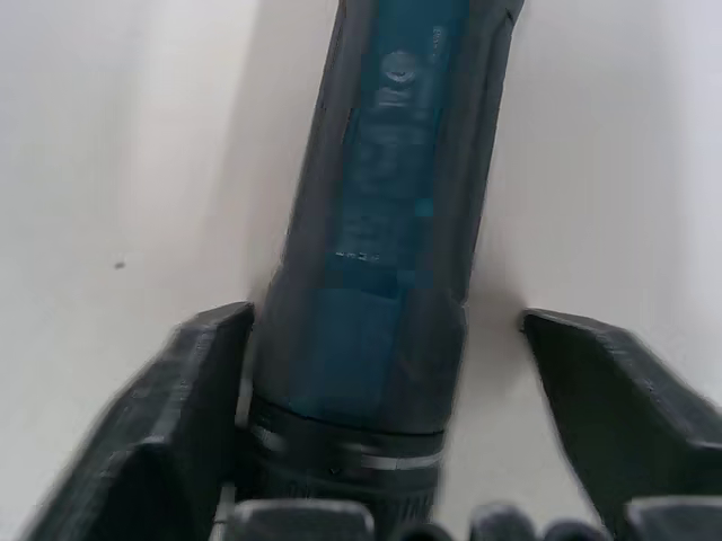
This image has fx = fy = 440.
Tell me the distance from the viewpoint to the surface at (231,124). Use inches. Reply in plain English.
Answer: From the viewpoint of this photo, the surface at (231,124) is 4.1 in away.
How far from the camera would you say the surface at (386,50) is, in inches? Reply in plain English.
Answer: The image puts the surface at (386,50) at a depth of 2.9 in.
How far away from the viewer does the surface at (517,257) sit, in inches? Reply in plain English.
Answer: In camera coordinates, the surface at (517,257) has a depth of 3.8 in.
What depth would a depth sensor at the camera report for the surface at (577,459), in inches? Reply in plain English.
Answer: Relative to the camera, the surface at (577,459) sits at a depth of 3.2 in.
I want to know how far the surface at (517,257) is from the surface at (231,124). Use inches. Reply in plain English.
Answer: As the crow flies, the surface at (517,257) to the surface at (231,124) is 2.9 in.
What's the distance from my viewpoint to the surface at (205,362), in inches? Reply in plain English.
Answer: The z-distance from the camera to the surface at (205,362) is 2.8 in.
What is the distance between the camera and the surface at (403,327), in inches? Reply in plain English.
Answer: From where the picture was taken, the surface at (403,327) is about 2.8 in away.
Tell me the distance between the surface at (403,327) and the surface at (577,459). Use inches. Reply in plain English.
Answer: The 3D distance between the surface at (403,327) and the surface at (577,459) comes to 1.6 in.
